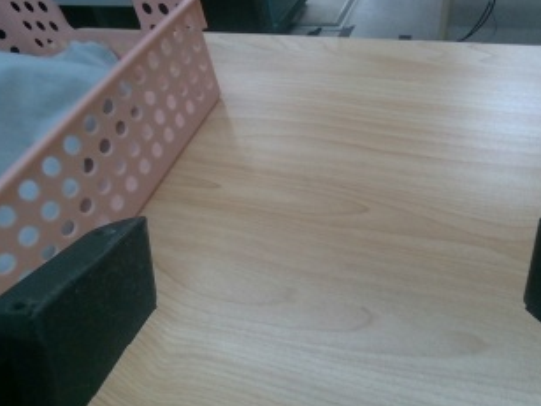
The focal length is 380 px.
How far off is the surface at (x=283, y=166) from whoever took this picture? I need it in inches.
10.1 in
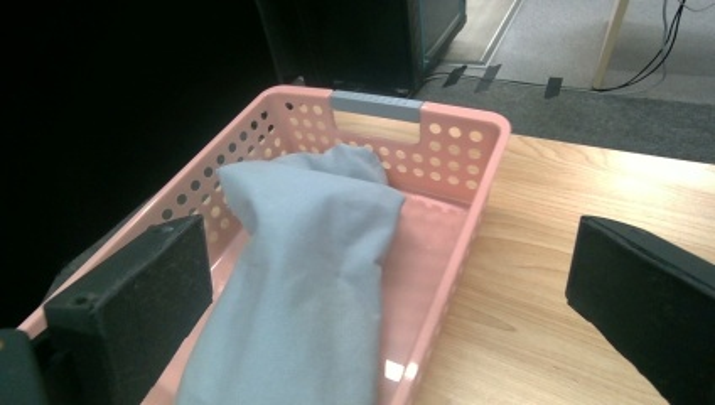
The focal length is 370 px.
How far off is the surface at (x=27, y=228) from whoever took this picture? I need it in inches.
34.9 in
